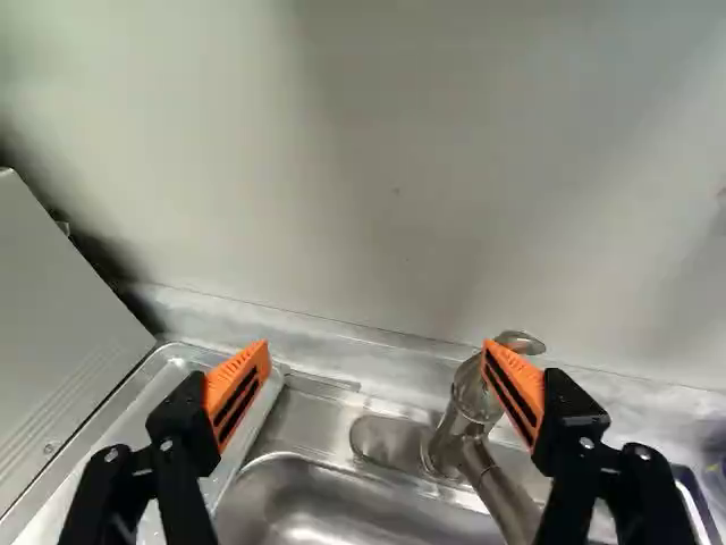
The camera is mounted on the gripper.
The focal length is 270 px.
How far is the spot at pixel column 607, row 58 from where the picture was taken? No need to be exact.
Relative to the camera, the spot at pixel column 607, row 58 sits at a depth of 0.16 metres.
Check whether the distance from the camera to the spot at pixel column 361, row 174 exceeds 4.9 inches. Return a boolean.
True
